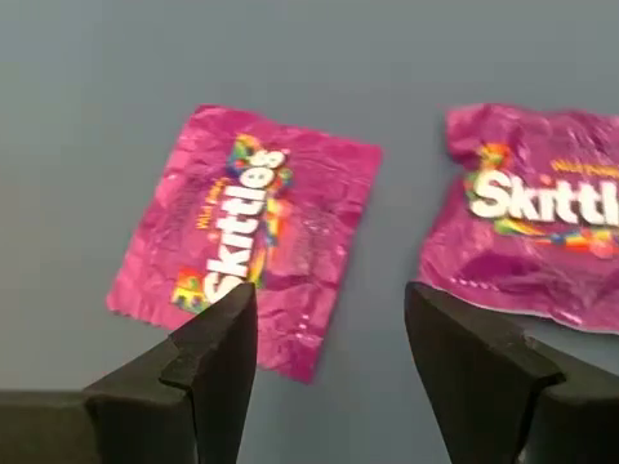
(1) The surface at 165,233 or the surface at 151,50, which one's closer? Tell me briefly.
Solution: That would be the surface at 165,233.
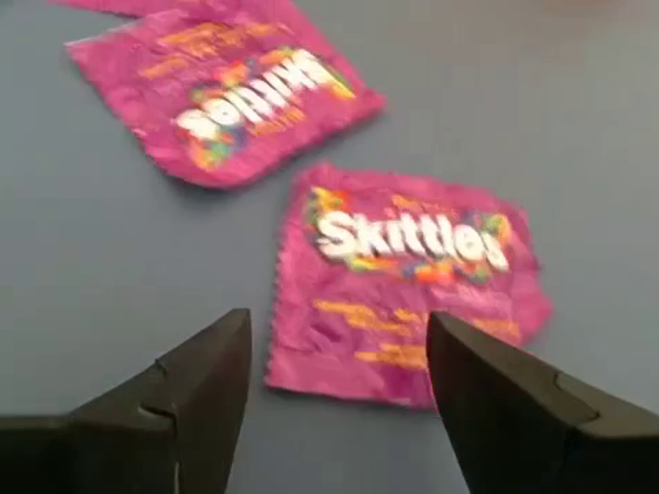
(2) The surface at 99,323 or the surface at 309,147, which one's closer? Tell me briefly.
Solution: That would be the surface at 99,323.
